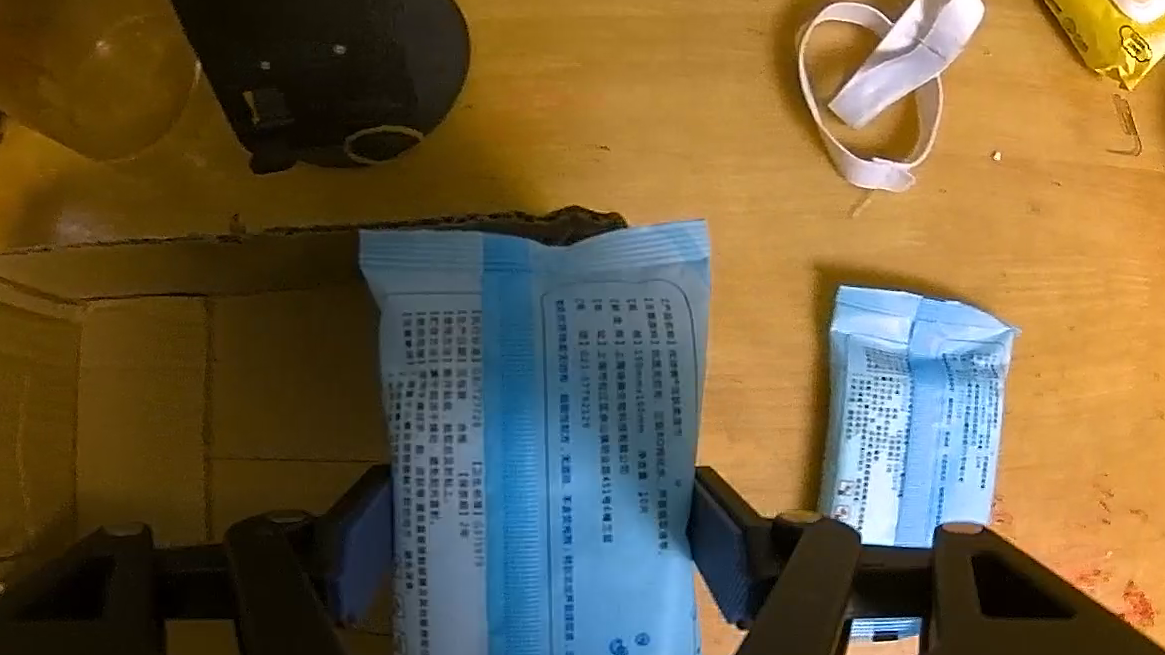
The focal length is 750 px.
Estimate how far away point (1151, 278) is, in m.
0.252
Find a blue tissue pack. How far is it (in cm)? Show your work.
Position in the image: (539, 376)
Edges: (392, 465), (694, 465)
Span in the image = 694 - 392 = 302 px
Real span ~ 5.3 cm
Depth = focal length * real span / span in the image = 750 * 5.3 / 302 = 13.2 cm
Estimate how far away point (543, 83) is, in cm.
27.8
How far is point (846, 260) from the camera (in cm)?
26.1
